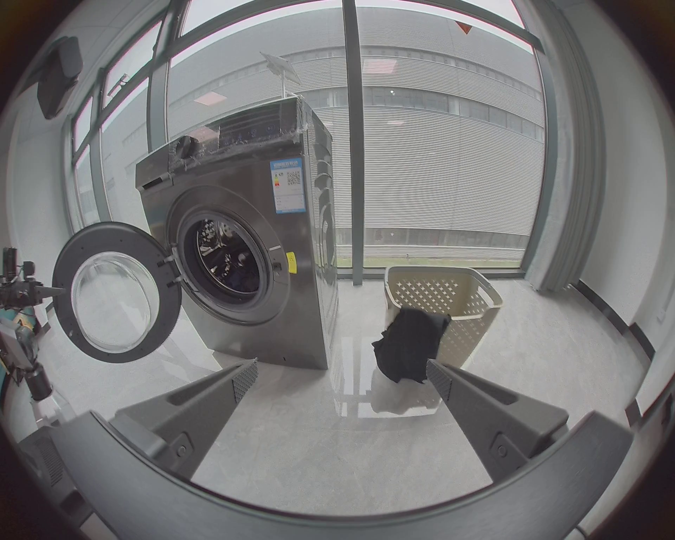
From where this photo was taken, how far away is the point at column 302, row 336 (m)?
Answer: The distance between the lens and the point at column 302, row 336 is 0.560m.
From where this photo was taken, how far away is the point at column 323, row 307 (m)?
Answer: The distance between the lens and the point at column 323, row 307 is 0.538m.
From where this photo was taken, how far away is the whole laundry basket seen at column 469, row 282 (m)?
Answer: The distance between the lens and the whole laundry basket seen at column 469, row 282 is 0.627m.
